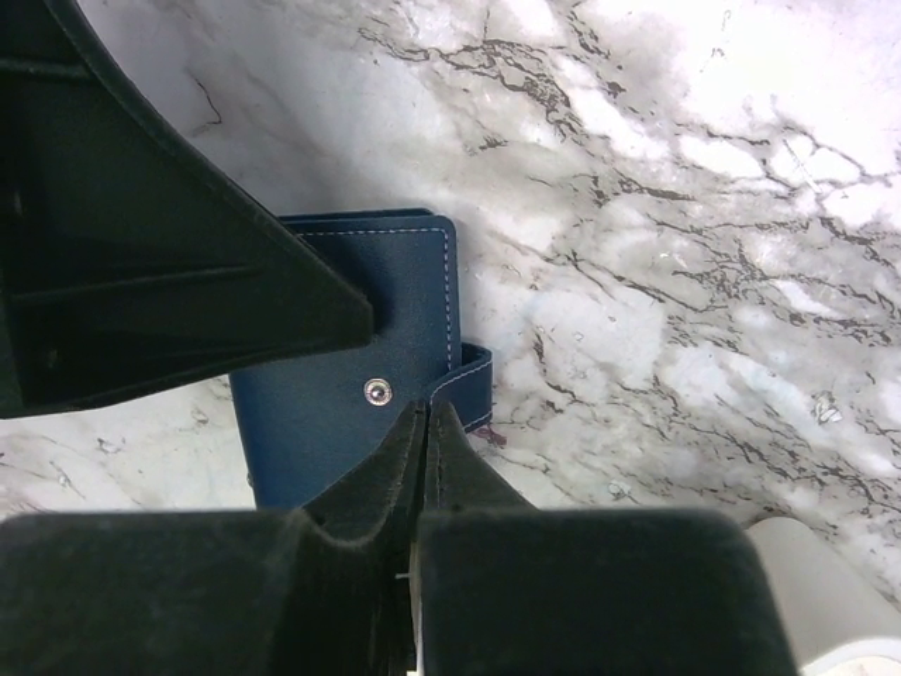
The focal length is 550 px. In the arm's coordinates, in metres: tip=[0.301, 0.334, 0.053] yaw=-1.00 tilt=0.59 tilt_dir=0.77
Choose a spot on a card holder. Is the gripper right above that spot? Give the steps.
Card holder: at (314, 414)
Where the gripper would land: (441, 396)
Error right in the image ≈ -0.041 m
Error up in the image ≈ -0.010 m
Image right, in the arm's axes = (cos(yaw), sin(yaw)) = (cos(-1.00), sin(-1.00)) = (0.540, -0.841)
Image up, in the arm's axes = (-sin(yaw), cos(yaw)) = (0.841, 0.540)
Move = error right × image right + error up × image up = -0.041 × (0.540, -0.841) + (-0.010) × (0.841, 0.540) = (-0.031, 0.029) m
Target = tip + move = (0.301, 0.334) + (-0.031, 0.029) = (0.270, 0.363) m
Length of the move = √((-0.031)² + 0.029²) = 0.042 m
Lined up (within 0.02 m)? 0.042 ≥ 0.02, so no
